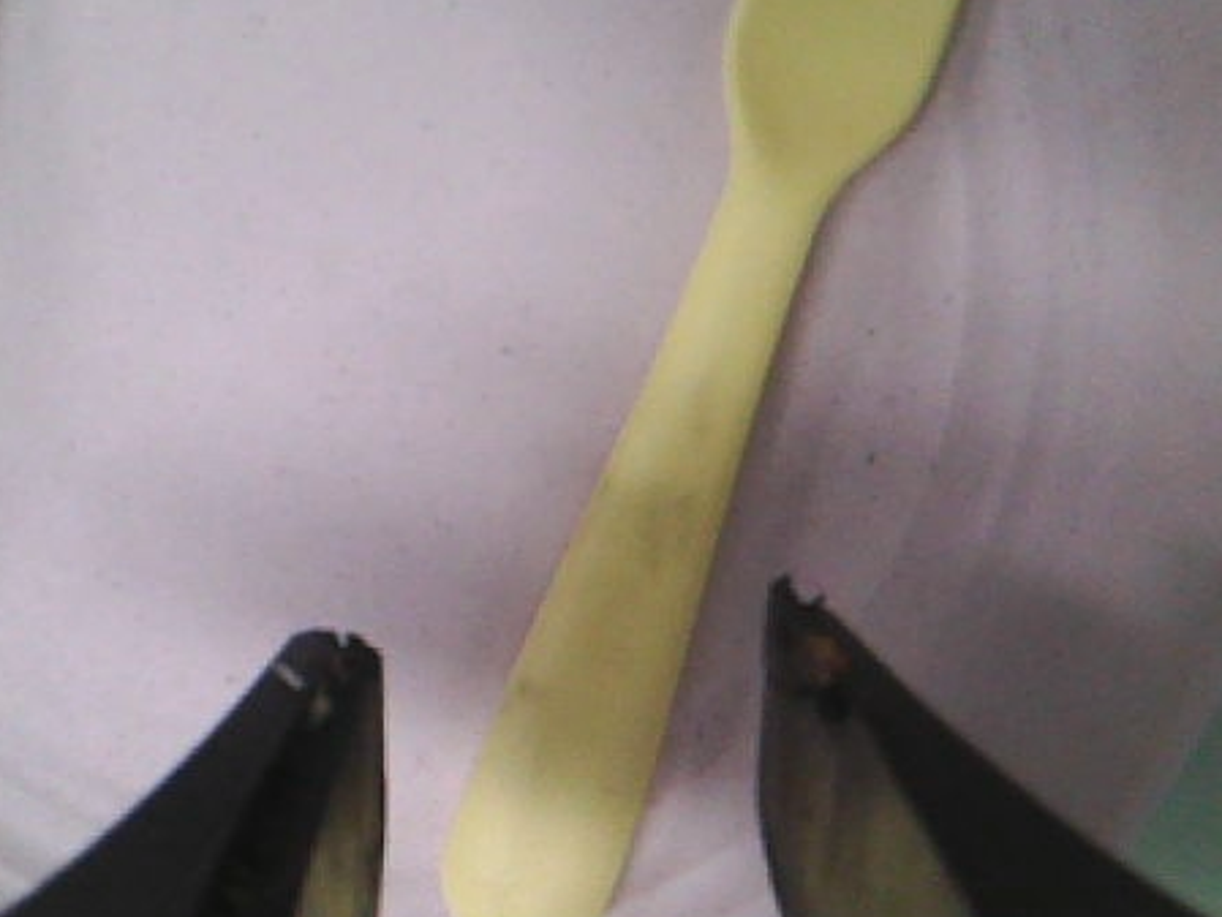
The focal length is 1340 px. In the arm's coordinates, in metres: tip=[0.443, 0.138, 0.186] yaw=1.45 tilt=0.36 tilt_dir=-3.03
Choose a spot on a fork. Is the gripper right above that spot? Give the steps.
Fork: at (839, 25)
Going straight down, the gripper lands at: (603, 613)
Offset right in the picture ~ 0.030 m
Offset up in the picture ~ 0.070 m
Picture right, in the arm's axes = (cos(yaw), sin(yaw)) = (cos(1.45), sin(1.45)) = (0.121, 0.993)
Picture up, in the arm's axes = (-sin(yaw), cos(yaw)) = (-0.993, 0.121)
Move = offset right * picture right + offset up * picture up = 0.030 * (0.121, 0.993) + 0.070 * (-0.993, 0.121) = (-0.066, 0.038) m
New position = tip + move = (0.443, 0.138) + (-0.066, 0.038) = (0.377, 0.176) m
Length of the move = sqrt((-0.066)**2 + 0.038**2) = 0.076 m
Lined up (within 0.02 m)? 0.076 >= 0.02, so no
